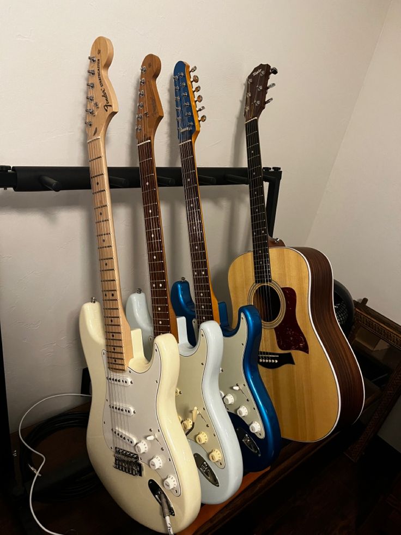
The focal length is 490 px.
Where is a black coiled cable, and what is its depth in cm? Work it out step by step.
Position in the image: (71, 482)
Edges: (49, 418), (67, 499)
Apparent span = √((67 − 49)² + (499 − 418)²) = 83 px
Actual span ≈ 20.0 cm
Distance from the camera = focal length × actual span ÷ apparent span = 490 × 20.0 ÷ 83 = 118.1 cm
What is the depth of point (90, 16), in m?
1.007
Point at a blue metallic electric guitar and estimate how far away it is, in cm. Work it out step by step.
Position in the image: (207, 307)
Edges: (177, 65), (259, 467)
Apparent span = √((259 − 177)² + (467 − 65)²) = 410 px
Actual span ≈ 93.6 cm
Distance from the camera = focal length × actual span ÷ apparent span = 490 × 93.6 ÷ 410 = 111.9 cm
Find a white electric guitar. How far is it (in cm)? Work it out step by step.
Position in the image: (121, 365)
Edges: (95, 41), (156, 529)
Apparent span = √((156 − 95)² + (529 − 41)²) = 492 px
Actual span ≈ 100.9 cm
Distance from the camera = focal length × actual span ÷ apparent span = 490 × 100.9 ÷ 492 = 100.5 cm
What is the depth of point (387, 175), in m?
1.628
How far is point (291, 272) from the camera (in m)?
1.235
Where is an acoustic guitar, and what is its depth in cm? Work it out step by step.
Position in the image: (293, 310)
Edges: (247, 78), (321, 438)
Apparent span = √((321 − 247)² + (438 − 78)²) = 368 px
Actual span ≈ 93.2 cm
Distance from the camera = focal length × actual span ÷ apparent span = 490 × 93.2 ÷ 368 = 124.1 cm
